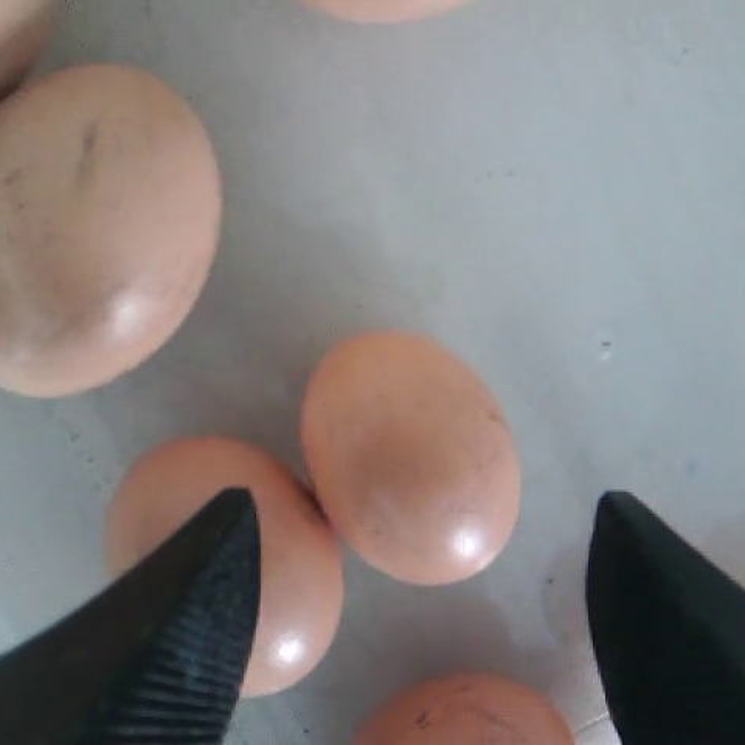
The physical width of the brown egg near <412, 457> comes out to 38 mm.
